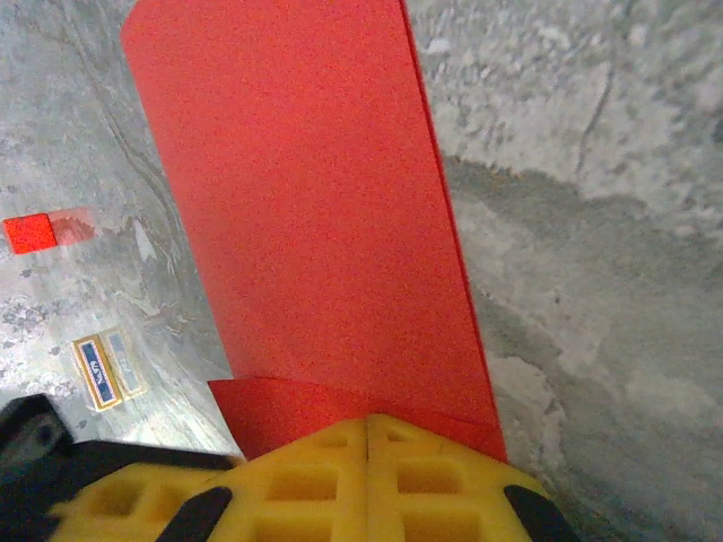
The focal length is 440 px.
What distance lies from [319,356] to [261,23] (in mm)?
70

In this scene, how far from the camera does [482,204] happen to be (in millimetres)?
60

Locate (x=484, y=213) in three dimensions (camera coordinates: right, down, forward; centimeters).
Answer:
(1.6, -0.8, 6.0)

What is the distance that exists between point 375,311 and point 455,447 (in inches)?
1.08

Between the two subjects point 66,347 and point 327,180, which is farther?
point 66,347

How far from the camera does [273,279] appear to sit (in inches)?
4.23

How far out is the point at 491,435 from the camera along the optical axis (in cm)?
7.0

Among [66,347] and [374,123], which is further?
[66,347]

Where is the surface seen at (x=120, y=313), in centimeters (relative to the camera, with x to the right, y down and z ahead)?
(-14.4, 2.5, 26.0)

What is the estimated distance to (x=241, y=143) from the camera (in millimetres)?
101

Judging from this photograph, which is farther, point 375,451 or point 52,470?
point 52,470

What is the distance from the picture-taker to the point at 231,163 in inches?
4.20

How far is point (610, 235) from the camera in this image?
4.9 centimetres

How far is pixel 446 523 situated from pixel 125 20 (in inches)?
5.99

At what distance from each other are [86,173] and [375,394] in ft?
0.68

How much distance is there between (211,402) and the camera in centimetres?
17.8

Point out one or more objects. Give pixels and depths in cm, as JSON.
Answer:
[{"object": "card", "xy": [96, 369], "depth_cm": 34.7}]

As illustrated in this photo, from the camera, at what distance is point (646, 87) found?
4.2cm
